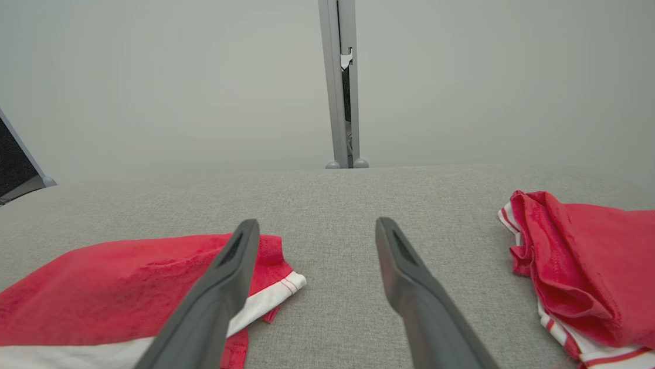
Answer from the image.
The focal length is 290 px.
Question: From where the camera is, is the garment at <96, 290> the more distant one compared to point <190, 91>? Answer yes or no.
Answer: No

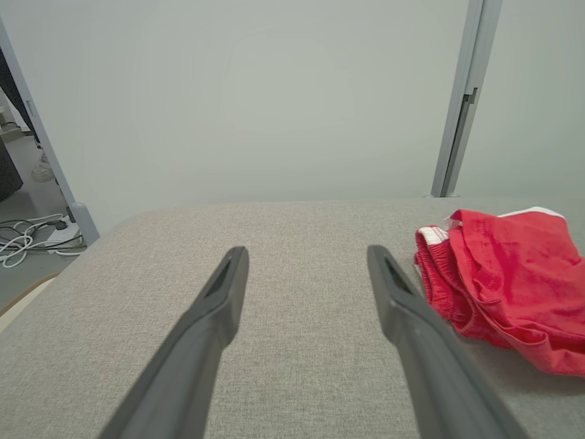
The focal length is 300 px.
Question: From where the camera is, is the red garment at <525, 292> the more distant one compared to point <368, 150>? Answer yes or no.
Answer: No

